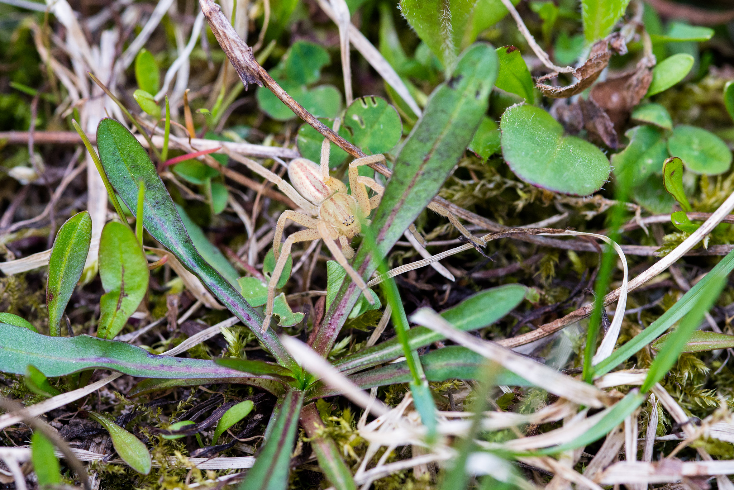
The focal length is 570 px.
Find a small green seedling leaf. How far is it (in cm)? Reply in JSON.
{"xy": [67, 265], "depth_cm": 6.1}
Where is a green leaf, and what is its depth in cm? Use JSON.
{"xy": [170, 224], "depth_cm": 6.4}
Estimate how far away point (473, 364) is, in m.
0.052
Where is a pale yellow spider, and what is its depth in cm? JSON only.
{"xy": [326, 212], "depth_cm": 6.9}
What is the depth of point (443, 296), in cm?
6.8
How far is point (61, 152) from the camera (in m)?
0.085
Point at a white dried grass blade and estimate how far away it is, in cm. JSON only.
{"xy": [516, 363], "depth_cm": 4.7}
